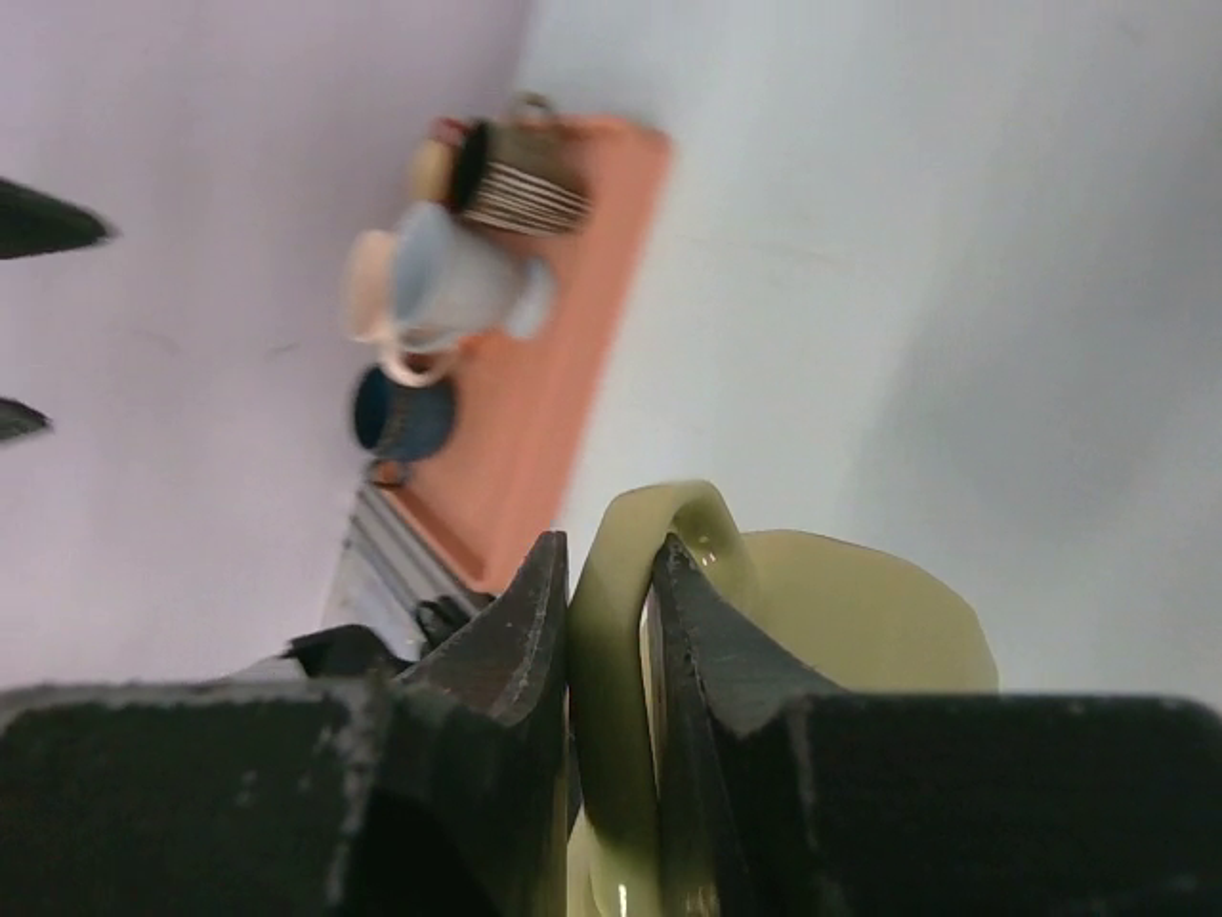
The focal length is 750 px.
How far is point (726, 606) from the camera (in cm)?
10.2
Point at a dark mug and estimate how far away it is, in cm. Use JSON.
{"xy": [405, 425], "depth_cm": 59.6}
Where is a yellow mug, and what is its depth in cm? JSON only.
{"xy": [863, 616], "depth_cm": 17.1}
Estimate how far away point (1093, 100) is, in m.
0.306
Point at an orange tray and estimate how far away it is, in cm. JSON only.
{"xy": [485, 495], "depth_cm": 58.6}
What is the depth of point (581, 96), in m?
0.577
